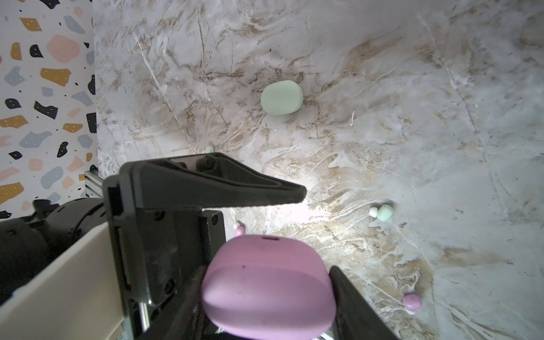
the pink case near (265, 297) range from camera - 8 centimetres
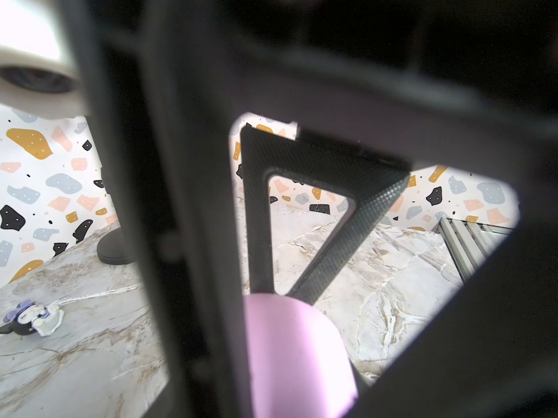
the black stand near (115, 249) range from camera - 41 centimetres
